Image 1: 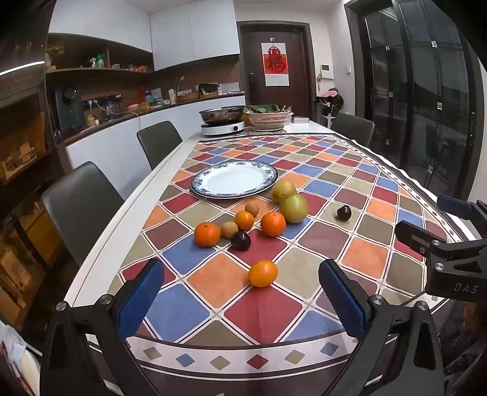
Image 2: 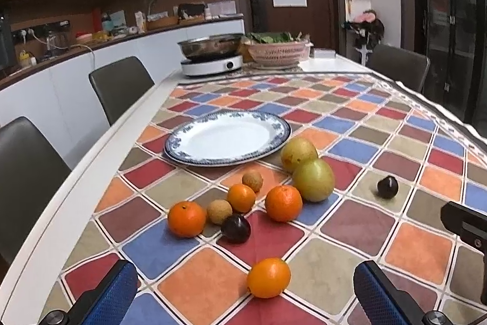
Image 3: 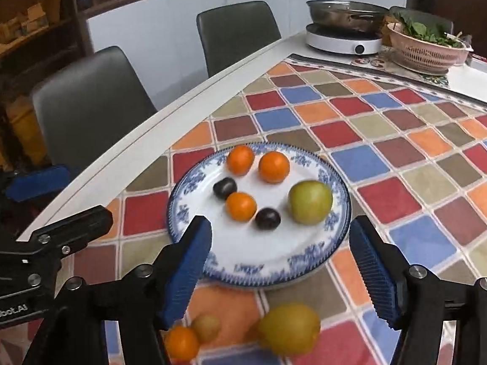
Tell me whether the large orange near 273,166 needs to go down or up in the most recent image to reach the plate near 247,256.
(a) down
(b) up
(a)
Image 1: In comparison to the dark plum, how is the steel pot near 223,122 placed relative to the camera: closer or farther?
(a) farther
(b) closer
(a)
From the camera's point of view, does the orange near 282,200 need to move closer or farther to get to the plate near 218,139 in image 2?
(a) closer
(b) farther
(b)
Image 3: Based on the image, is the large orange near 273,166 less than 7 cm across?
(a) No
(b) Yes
(b)
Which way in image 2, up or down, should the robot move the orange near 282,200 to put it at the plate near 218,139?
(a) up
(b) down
(a)
